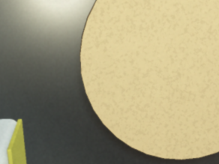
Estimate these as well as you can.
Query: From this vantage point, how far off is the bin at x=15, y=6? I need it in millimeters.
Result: approx. 205mm
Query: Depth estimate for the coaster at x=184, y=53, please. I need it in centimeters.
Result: approx. 21.4cm
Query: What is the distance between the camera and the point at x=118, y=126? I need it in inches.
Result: approx. 8.5in
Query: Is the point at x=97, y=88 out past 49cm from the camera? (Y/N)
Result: N
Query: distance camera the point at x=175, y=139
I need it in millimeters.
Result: approx. 221mm
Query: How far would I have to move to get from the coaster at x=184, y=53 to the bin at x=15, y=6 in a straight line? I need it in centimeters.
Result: approx. 6.8cm
